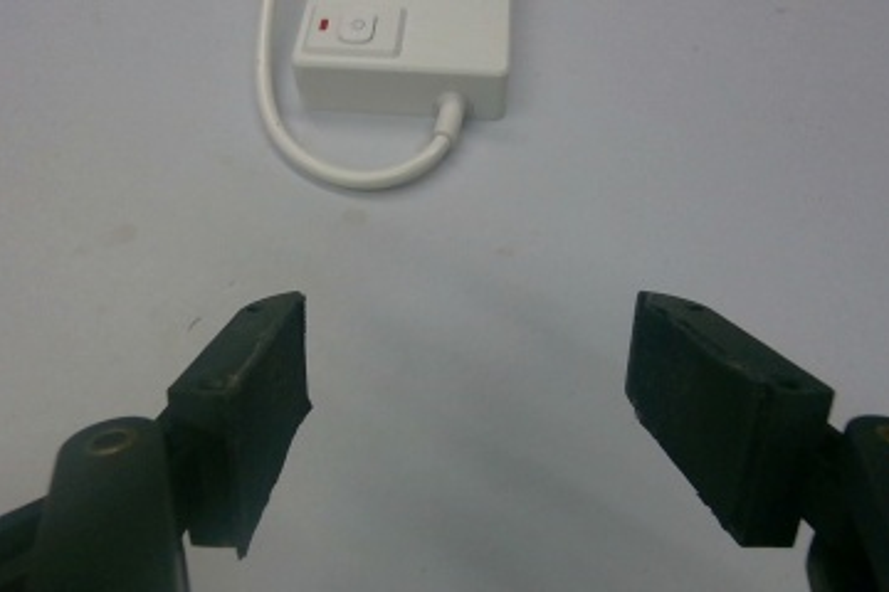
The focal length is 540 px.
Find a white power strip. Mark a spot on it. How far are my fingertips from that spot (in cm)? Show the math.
Where the fingertips would meet: at (461, 326), depth ≈ 11.2 cm
White power strip: at (388, 53), depth ≈ 20.6 cm
Ahead = object depth − fingertip depth = 20.6 − 11.2 = 9.4 cm
Right of the fingertips ≈ -2.0 cm
Down from the fingertips ≈ -10.0 cm
Total distance = √(ahead² + right² + down²) = √(9.4² + (-2.0)² + (-10.0)²) = 13.9 cm
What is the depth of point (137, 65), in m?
0.243
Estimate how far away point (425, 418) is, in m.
0.173
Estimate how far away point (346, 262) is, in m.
0.197
